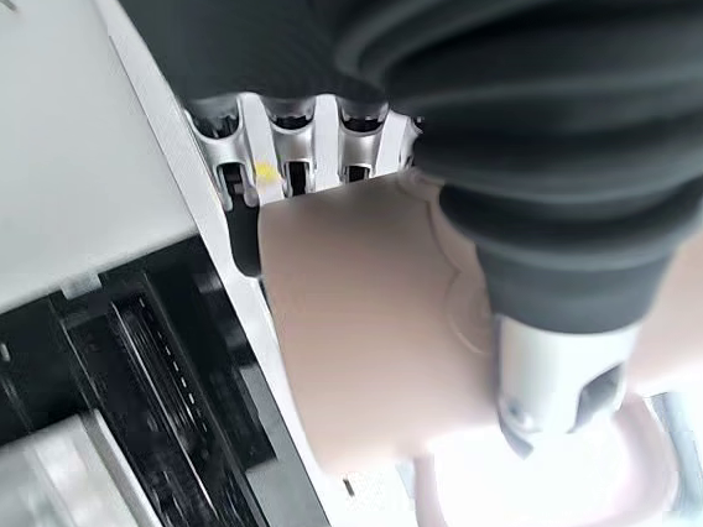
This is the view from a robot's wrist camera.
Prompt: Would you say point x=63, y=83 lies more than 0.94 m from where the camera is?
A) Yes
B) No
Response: B) No

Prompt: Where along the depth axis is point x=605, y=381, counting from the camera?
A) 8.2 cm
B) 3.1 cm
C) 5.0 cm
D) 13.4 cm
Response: A) 8.2 cm

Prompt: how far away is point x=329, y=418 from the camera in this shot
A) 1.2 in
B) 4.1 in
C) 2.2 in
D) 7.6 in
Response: B) 4.1 in

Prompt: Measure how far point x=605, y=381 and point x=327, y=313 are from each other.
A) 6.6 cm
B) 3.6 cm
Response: A) 6.6 cm

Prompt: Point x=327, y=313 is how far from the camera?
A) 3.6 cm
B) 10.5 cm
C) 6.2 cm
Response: B) 10.5 cm

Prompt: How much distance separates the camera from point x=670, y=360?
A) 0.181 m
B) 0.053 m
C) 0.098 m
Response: C) 0.098 m

